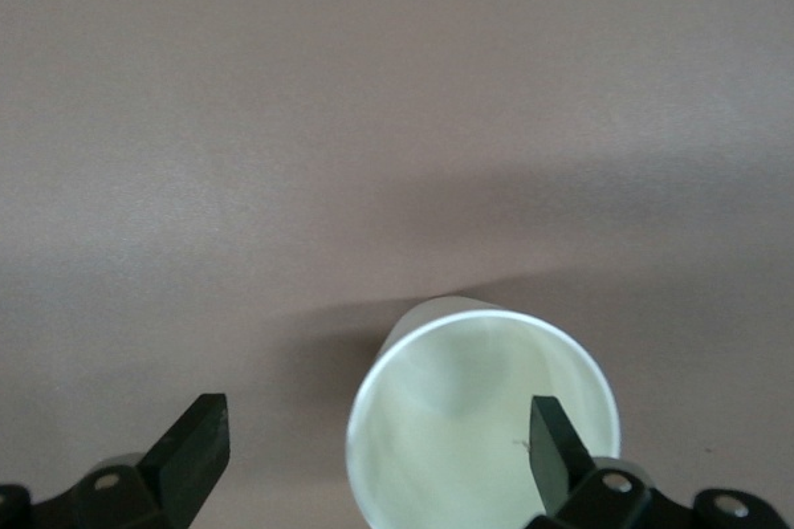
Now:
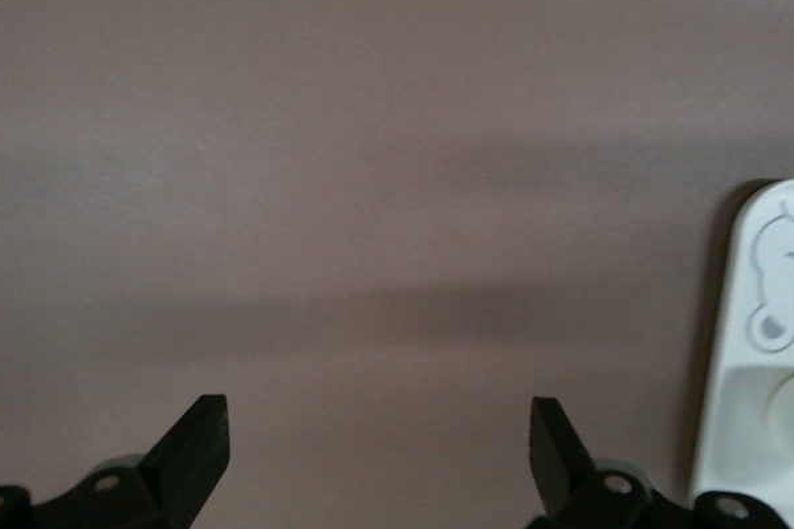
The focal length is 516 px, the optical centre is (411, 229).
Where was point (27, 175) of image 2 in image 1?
out of view
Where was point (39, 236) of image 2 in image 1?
out of view
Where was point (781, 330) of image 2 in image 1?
out of view
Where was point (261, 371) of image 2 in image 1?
[274, 256]
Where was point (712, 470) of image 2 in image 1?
out of view
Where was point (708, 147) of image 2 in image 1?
out of view
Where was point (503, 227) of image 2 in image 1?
[566, 27]
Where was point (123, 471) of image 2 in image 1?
on the gripper
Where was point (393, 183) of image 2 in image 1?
out of view
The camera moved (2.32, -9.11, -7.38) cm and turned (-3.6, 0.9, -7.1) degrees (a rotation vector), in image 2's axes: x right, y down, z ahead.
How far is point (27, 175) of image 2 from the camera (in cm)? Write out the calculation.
In image 1: out of view, so can't triangulate
Estimated depth ~ 27.4 cm
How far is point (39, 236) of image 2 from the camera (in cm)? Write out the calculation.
In image 1: out of view, so can't triangulate
Estimated depth ~ 27.8 cm
